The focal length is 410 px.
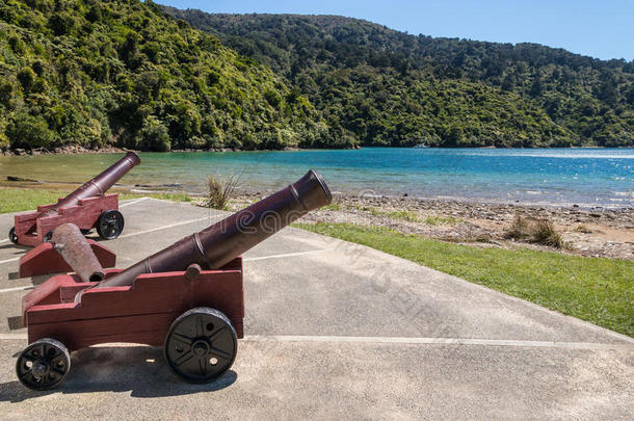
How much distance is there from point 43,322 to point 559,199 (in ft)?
92.6

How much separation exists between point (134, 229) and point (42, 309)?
5.48 meters

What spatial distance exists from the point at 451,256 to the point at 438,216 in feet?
30.6

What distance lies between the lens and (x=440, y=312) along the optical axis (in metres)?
4.46

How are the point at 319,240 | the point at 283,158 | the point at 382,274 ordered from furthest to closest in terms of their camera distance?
the point at 283,158 > the point at 319,240 > the point at 382,274

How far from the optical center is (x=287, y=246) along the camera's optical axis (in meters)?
7.09

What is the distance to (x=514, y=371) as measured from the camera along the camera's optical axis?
3.28 metres

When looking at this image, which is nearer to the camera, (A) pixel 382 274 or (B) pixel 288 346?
(B) pixel 288 346

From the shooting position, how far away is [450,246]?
8453 millimetres

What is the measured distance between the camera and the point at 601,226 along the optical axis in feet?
52.1

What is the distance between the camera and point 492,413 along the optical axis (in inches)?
107

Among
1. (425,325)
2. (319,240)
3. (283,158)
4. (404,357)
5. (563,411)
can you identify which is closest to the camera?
(563,411)

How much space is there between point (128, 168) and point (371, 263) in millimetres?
4544

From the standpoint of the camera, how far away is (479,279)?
19.1 ft

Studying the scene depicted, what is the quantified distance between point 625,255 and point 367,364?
10248 mm

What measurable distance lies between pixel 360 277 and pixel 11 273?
4.67 m

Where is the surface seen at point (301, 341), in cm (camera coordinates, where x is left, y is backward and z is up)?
(14, -373, -120)

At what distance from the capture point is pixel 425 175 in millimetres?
41812

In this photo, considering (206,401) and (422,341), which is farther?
(422,341)

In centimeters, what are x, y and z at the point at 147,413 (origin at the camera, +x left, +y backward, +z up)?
(110, -265, -131)

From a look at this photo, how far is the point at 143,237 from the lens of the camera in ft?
24.5

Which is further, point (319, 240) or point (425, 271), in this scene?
point (319, 240)

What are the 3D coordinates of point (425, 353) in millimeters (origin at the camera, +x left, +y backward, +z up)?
(-942, -3537, -1243)
